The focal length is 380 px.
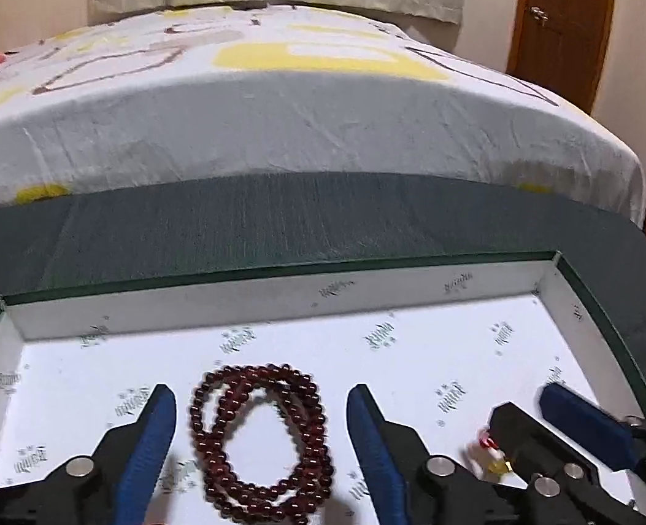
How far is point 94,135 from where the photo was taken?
0.308 meters

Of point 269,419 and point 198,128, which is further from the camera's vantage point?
point 198,128

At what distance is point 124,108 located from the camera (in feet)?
1.005

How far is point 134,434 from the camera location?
8.1cm

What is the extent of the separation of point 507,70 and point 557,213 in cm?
187.8

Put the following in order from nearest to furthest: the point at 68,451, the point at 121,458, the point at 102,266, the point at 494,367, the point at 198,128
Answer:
the point at 121,458 → the point at 68,451 → the point at 494,367 → the point at 102,266 → the point at 198,128

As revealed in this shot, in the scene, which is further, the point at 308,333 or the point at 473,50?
the point at 473,50

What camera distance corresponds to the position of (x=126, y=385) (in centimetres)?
15.1

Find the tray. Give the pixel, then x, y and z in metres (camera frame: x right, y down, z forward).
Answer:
(446, 296), at (0.071, 0.018, 0.209)

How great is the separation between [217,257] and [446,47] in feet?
6.234

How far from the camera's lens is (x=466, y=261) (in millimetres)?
198

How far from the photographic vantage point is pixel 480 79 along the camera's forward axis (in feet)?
1.446

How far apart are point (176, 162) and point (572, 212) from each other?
1.424 ft

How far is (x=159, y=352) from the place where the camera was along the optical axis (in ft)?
0.549

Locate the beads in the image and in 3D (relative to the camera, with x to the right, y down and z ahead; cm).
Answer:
(262, 447), at (-2.3, 7.5, 14.0)

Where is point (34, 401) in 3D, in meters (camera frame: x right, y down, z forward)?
(-0.138, 0.066, 0.134)

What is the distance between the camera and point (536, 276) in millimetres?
219

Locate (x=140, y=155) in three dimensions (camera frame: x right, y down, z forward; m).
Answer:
(-0.171, -0.108, 0.325)

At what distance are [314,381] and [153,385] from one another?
0.245 feet
